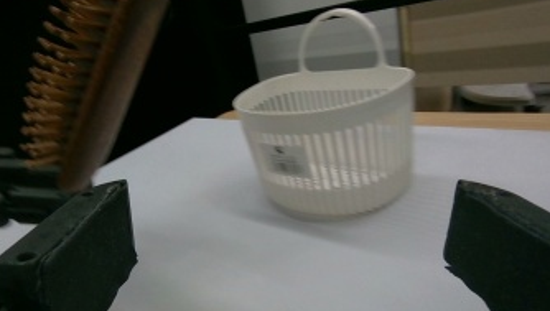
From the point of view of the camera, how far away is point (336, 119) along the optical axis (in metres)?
0.26

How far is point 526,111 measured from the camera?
5.607 feet

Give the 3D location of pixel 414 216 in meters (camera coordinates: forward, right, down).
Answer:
(0.290, 0.111, 0.049)

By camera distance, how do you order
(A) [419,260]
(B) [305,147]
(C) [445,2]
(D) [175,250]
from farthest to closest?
(C) [445,2] → (D) [175,250] → (B) [305,147] → (A) [419,260]

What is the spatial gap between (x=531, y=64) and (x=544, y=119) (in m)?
0.99

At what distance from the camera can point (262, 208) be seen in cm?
35.1

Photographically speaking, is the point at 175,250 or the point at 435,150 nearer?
the point at 175,250

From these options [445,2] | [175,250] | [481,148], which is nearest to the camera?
[175,250]

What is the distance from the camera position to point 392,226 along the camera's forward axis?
28.5 centimetres

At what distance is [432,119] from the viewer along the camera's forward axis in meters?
0.50

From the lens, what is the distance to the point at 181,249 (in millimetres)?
317

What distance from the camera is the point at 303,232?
30.1cm

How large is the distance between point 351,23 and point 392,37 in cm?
17.5

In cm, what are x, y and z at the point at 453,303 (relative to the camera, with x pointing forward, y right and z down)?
(21.0, 10.4, 8.7)

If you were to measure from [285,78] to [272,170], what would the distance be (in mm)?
122

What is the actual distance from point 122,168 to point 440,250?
465 mm

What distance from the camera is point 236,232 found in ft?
1.06

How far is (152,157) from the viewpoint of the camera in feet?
1.85

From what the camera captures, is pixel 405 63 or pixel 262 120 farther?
pixel 405 63

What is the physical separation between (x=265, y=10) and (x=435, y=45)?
0.75 meters

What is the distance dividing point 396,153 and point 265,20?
1.19 meters

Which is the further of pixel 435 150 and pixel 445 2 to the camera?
pixel 445 2

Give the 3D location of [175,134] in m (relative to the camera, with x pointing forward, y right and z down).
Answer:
(0.646, -0.182, -0.039)
